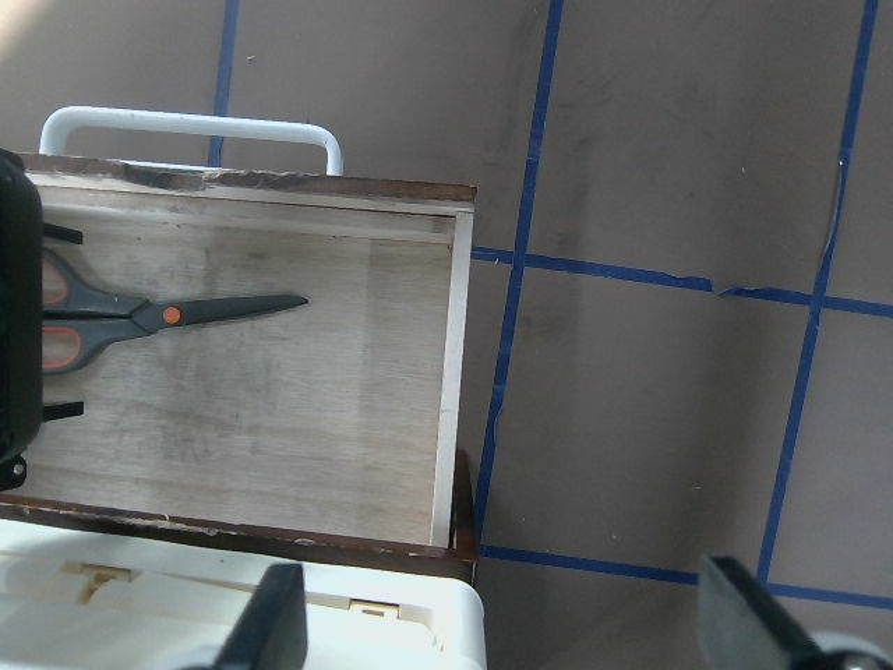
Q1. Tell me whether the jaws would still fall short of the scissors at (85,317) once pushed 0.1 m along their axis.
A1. yes

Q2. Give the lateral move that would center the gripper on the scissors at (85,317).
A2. 8.9 in to the left

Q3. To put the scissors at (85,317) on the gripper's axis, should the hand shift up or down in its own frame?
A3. up

